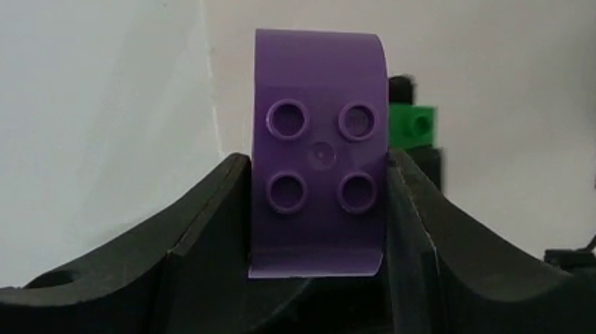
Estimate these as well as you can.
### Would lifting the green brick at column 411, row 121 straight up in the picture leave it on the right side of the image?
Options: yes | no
yes

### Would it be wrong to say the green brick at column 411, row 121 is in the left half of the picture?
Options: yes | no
yes

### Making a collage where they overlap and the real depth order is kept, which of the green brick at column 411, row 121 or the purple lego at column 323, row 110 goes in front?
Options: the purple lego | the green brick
the purple lego

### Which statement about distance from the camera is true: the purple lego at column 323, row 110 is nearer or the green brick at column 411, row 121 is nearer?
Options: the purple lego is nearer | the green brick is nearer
the purple lego is nearer

